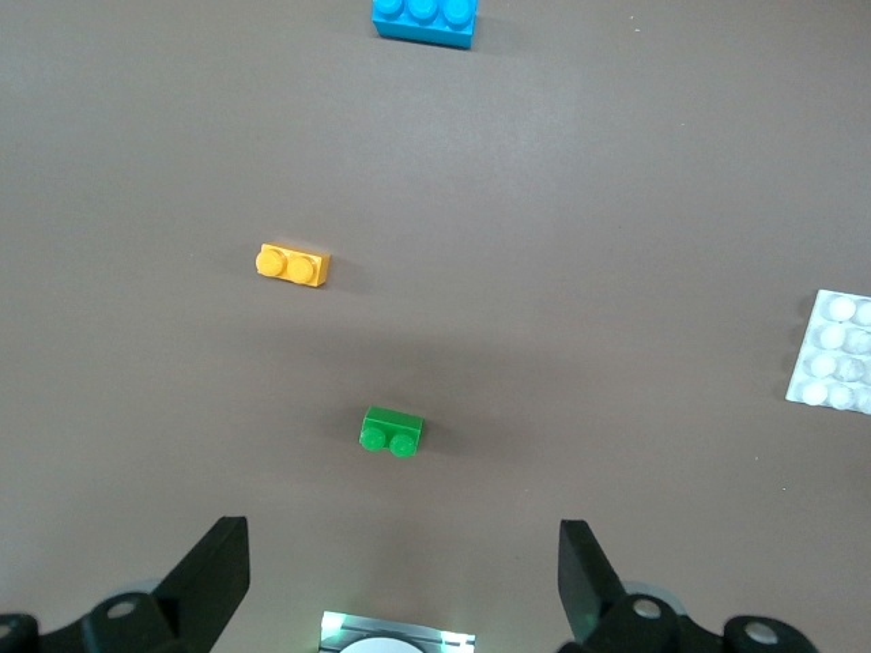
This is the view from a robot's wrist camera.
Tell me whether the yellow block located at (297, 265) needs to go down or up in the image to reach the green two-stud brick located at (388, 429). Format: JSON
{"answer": "down"}
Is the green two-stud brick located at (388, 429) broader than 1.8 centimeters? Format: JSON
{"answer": true}
